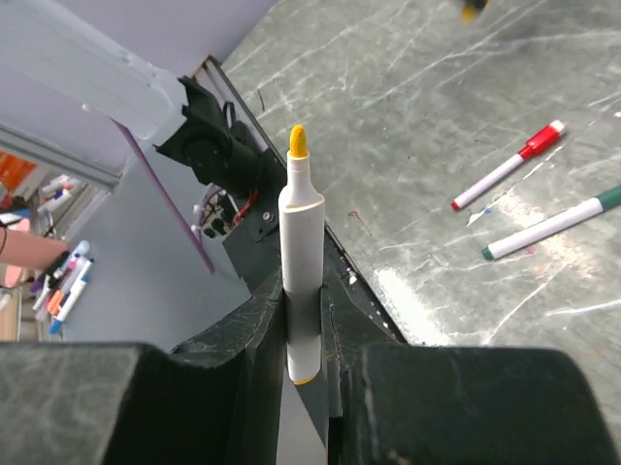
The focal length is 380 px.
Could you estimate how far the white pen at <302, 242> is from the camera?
Roughly 107mm.
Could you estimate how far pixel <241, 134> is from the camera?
Roughly 547mm.
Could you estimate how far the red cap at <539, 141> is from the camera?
Roughly 321mm.
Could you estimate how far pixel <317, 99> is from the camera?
Roughly 500mm.
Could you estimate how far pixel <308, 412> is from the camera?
Roughly 372mm.
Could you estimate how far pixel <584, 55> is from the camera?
Roughly 334mm.
